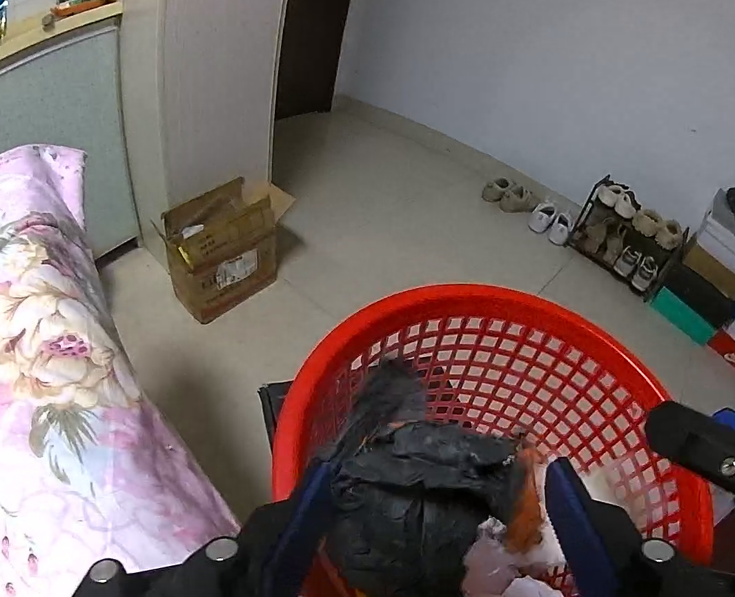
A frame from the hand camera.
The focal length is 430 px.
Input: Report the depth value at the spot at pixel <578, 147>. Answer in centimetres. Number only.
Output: 155
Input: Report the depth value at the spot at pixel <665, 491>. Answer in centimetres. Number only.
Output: 17
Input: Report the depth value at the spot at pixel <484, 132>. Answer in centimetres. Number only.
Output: 182
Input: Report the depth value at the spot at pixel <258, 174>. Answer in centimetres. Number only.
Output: 112
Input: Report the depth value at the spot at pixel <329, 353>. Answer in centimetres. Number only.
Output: 18
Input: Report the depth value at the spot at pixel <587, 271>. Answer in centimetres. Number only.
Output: 144
